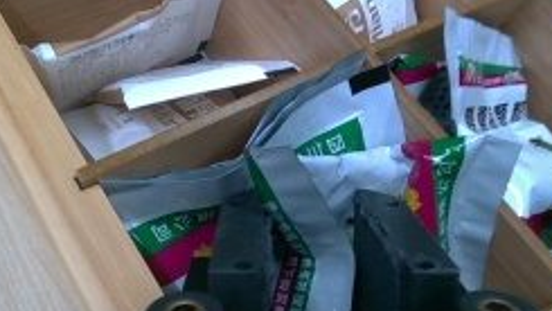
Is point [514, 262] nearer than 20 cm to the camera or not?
Yes

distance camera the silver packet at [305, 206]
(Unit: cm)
Around 7.8 cm

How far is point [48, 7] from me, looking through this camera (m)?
Around 0.136 m

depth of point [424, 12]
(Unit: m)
Around 0.183 m

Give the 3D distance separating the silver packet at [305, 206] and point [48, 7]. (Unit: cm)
Around 10.1 cm

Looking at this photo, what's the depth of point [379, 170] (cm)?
Around 8.8 cm

